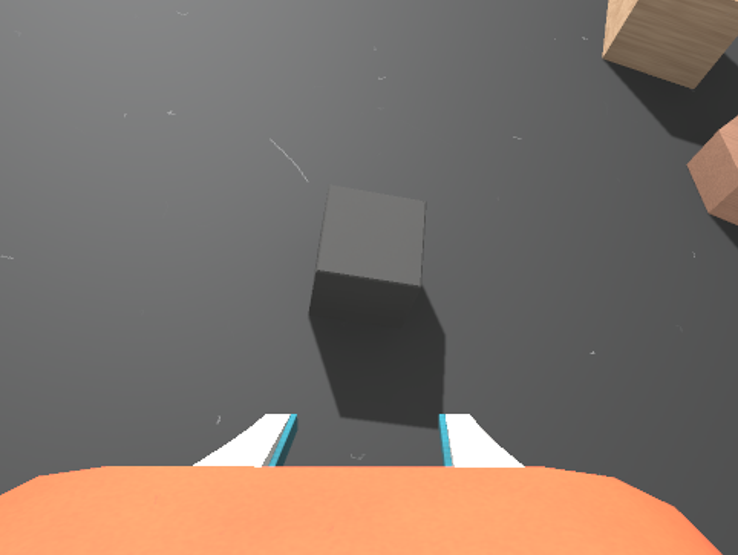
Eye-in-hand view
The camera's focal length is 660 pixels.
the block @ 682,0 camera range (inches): 9
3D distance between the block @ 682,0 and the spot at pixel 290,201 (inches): 6
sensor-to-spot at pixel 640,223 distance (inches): 9
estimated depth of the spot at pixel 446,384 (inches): 8
